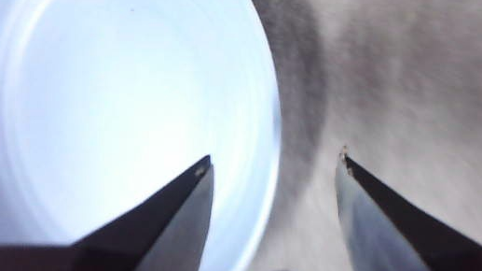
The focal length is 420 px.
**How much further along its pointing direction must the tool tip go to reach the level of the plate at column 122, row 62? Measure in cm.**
approximately 10.2 cm

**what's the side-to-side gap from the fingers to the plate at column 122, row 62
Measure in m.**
left 0.080 m

